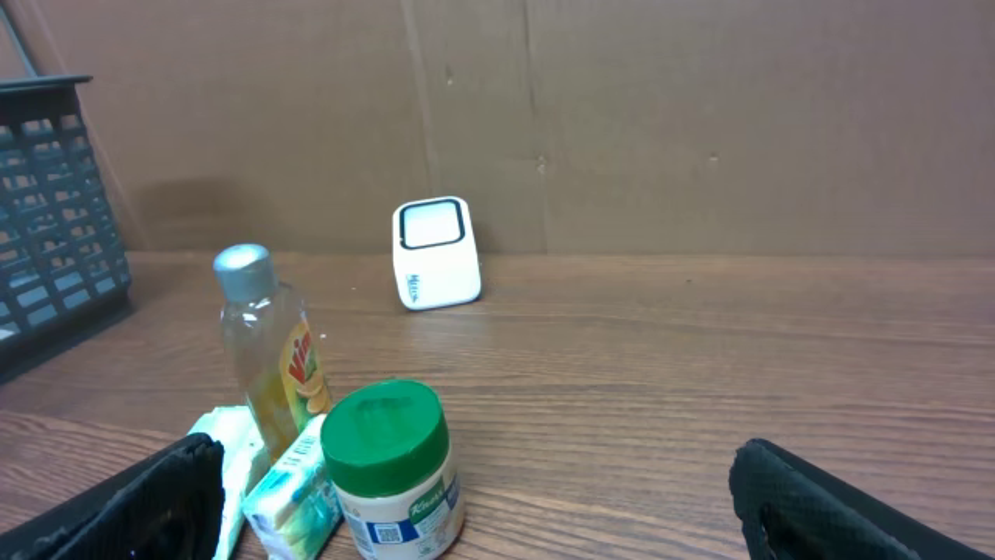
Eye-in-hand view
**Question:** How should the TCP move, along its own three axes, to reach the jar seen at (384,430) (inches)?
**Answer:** In the gripper frame, the offset from the fingertips to the jar seen at (384,430) is 2.3 in left, 4.3 in down and 5.3 in forward.

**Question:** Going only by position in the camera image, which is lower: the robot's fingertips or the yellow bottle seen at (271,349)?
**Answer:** In the camera image, the robot's fingertips appear lower than the yellow bottle seen at (271,349).

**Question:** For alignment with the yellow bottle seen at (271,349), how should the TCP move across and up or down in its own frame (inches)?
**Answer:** The gripper should go 5.4 in left and 3.8 in down.

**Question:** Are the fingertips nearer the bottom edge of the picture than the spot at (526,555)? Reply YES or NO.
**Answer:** NO.

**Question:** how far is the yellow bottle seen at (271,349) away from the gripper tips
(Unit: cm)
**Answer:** Looks like 25.2 cm.

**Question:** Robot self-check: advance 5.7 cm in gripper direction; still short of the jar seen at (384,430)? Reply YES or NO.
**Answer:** YES

